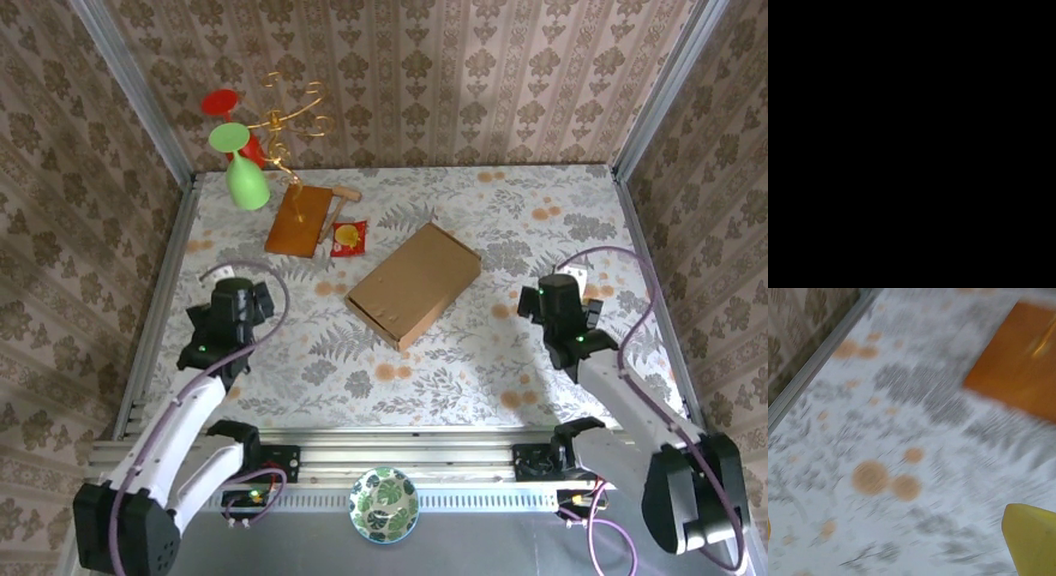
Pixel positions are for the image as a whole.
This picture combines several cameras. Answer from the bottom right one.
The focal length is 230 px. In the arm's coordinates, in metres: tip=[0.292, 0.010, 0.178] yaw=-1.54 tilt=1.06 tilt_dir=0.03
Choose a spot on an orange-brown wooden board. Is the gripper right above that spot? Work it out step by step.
Orange-brown wooden board: at (1023, 366)
Spot straight below the gripper: (885, 560)
Error right in the image ~ 0.183 m
Error up in the image ~ 0.213 m
Image right, in the arm's axes = (cos(yaw), sin(yaw)) = (cos(-1.54), sin(-1.54)) = (0.031, -1.000)
Image up, in the arm's axes = (-sin(yaw), cos(yaw)) = (1.000, 0.031)
Move = error right * image right + error up * image up = 0.183 * (0.031, -1.000) + 0.213 * (1.000, 0.031) = (0.219, -0.176) m
Goal = tip + move = (0.292, 0.010) + (0.219, -0.176) = (0.511, -0.166) m
Distance to move = sqrt(0.219**2 + (-0.176)**2) = 0.281 m
Lined up (within 0.02 m)? 0.281 >= 0.02, so no
